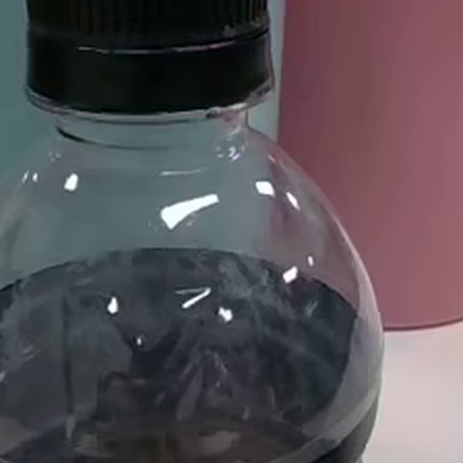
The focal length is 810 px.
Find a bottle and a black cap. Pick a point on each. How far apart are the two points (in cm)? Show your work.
Bottle: at (160, 391), depth ≈ 9.9 cm
Black cap: at (116, 3), depth ≈ 9.0 cm
Offset in the image plane ≈ 4.4 cm
Depth offset = 9.9 - 9.0 = 0.9 cm
Distance = √(offset in the image plane² + depth offset²) = √(4.4² + 0.9²) = 4.5 cm
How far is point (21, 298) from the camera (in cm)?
10.4
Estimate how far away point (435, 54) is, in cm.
28.3
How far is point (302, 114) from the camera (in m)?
0.308
